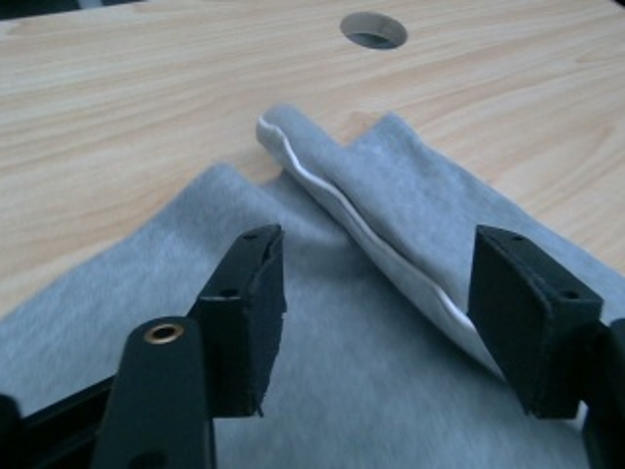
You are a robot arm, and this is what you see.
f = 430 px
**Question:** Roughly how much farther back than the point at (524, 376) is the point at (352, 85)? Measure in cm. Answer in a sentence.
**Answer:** The additional distance from the camera to the point at (352, 85), beyond the point at (524, 376), is 19.3cm.

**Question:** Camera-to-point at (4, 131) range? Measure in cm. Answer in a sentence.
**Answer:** The point at (4, 131) lies at roughly 22.0cm from the camera.

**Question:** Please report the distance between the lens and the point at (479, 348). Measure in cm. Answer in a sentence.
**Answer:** Seen from the camera, the point at (479, 348) lies at a depth of 15.7cm.

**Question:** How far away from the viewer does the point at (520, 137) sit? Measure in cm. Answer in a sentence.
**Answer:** Looking through the camera, the point at (520, 137) is about 25.2cm away.

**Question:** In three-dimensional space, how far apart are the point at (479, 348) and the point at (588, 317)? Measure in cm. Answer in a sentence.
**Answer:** Measured point to point, the point at (479, 348) and the point at (588, 317) are 9.7cm apart.

